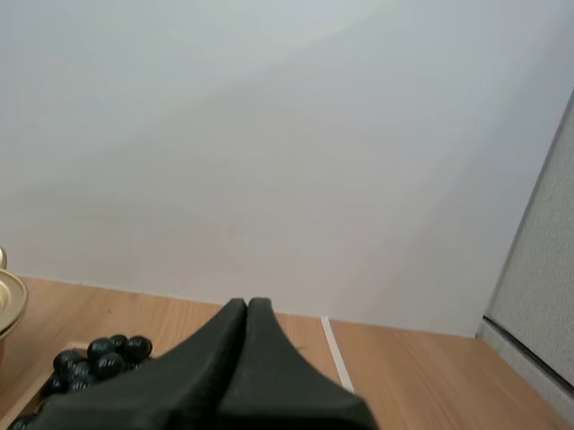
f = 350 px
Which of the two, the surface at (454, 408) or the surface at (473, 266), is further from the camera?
the surface at (473, 266)
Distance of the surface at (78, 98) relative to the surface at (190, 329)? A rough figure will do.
roughly 12 in
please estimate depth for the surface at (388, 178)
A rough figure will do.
roughly 19 in
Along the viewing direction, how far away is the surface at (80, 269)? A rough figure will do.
roughly 19 in
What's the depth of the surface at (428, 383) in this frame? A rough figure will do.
roughly 17 in
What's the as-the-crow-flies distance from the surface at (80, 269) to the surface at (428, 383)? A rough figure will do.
roughly 19 in
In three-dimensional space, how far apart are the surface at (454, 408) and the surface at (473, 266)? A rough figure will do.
roughly 9 in
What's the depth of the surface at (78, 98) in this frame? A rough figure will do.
roughly 16 in
